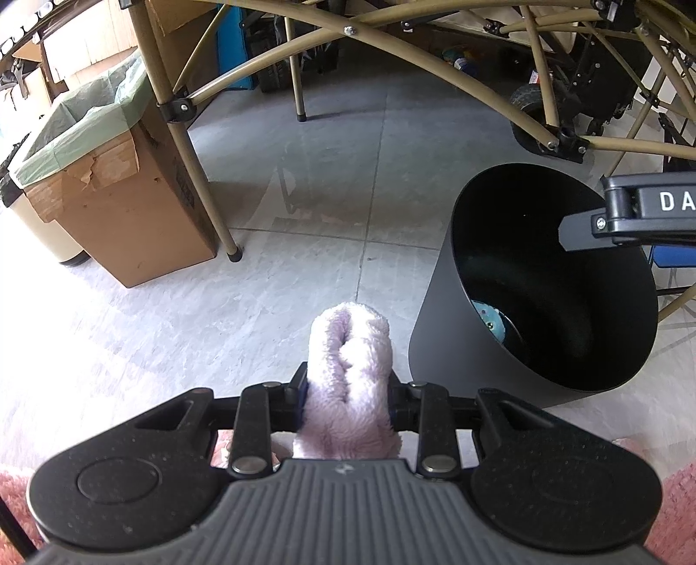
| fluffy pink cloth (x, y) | (x=348, y=374) |
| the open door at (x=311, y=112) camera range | Open door not visible. |
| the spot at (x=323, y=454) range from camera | 96 mm. |
